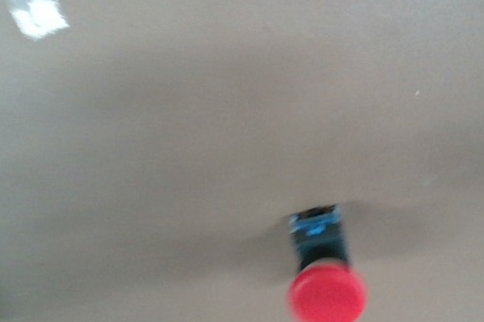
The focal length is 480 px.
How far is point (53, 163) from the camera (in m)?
0.295
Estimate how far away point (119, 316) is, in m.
0.336
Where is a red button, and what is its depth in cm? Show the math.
Location: (327, 296)
Endpoints: (288, 297), (365, 297)
Apparent size = 365 - 288 = 77 px
Real size: about 3.8 cm
Distance = focal length * real size / apparent size = 480 * 3.8 / 77 = 23.7 cm
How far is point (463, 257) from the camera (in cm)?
30.7
